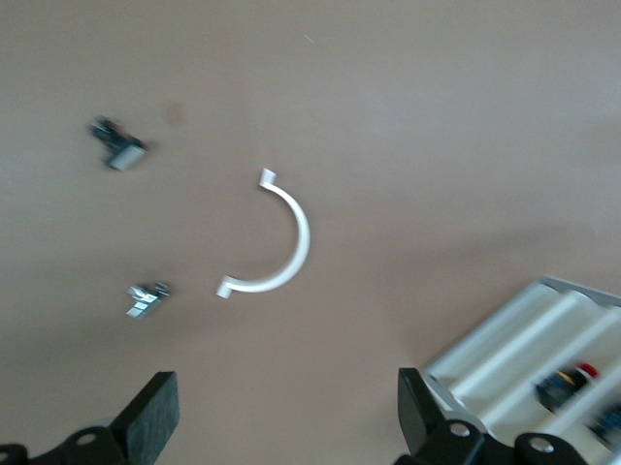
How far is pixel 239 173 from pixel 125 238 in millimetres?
183

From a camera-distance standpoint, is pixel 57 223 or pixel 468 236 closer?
pixel 57 223

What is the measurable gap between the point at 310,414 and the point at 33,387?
413 millimetres

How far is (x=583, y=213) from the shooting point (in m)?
0.655

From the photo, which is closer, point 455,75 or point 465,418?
point 465,418

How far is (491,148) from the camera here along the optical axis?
23.83 inches

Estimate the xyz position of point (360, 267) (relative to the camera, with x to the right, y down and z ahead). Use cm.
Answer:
(7.4, 4.9, 59.6)

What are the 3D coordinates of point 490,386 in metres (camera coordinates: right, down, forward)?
(0.267, 0.226, 0.564)

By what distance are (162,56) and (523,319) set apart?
0.688 m

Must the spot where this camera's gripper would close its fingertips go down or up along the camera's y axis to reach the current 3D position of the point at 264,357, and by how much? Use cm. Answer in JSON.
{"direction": "down", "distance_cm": 12.9}

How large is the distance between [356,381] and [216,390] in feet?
0.744

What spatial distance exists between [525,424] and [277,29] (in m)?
0.632

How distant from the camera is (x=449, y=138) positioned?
0.590 m

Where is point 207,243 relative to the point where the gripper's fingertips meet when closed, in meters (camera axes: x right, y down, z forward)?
(-0.144, -0.052, 0.383)

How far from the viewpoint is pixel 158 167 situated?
520 millimetres

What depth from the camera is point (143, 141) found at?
511 mm

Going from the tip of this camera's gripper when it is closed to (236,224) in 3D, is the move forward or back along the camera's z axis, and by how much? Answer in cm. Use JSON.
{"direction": "forward", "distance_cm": 38.6}

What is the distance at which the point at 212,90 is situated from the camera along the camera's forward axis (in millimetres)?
517

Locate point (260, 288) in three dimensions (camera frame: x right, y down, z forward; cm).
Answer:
(-7.9, 7.7, 56.1)

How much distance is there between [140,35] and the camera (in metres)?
0.490

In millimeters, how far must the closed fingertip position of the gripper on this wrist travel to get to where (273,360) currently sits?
453

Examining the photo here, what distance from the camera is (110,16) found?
48.1 cm

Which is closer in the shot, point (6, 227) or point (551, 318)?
point (6, 227)

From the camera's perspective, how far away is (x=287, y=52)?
528 millimetres

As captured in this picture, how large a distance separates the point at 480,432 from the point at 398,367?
568mm
